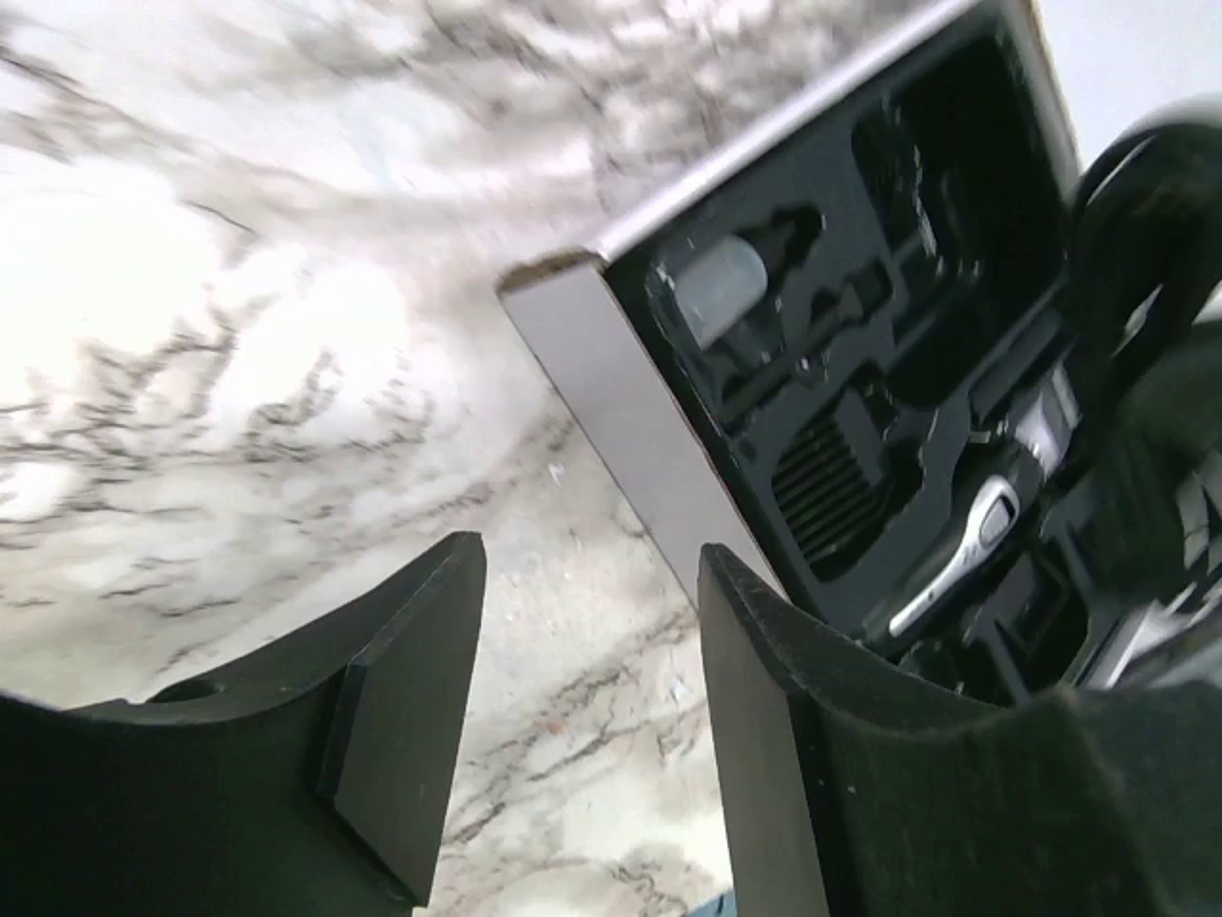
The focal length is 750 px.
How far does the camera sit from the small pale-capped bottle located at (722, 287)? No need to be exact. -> About 21 centimeters.
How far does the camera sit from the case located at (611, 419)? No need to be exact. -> About 23 centimeters.
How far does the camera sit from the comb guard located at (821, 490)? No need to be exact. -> About 24 centimeters.
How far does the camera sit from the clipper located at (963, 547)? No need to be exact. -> About 27 centimeters.
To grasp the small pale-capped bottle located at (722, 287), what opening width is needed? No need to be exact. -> Something like 2 centimeters.
